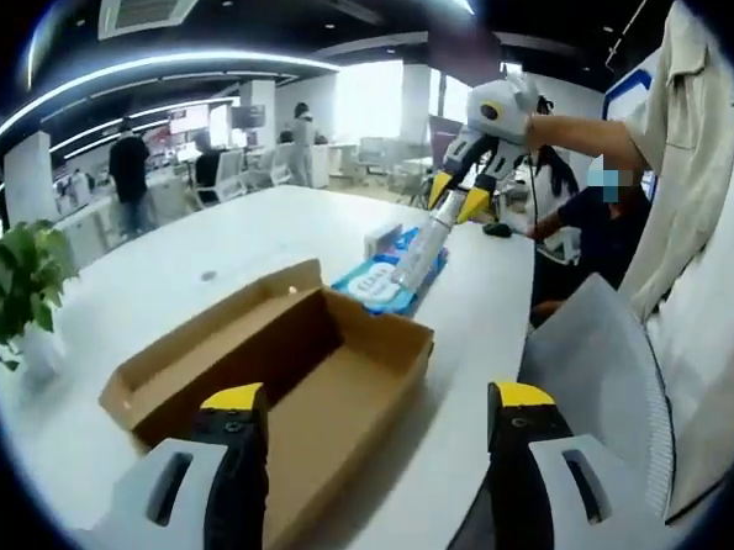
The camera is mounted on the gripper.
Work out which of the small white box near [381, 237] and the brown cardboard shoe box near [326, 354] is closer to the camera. the brown cardboard shoe box
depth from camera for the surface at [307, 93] 485.4 cm
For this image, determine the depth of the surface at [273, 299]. 40.6 cm
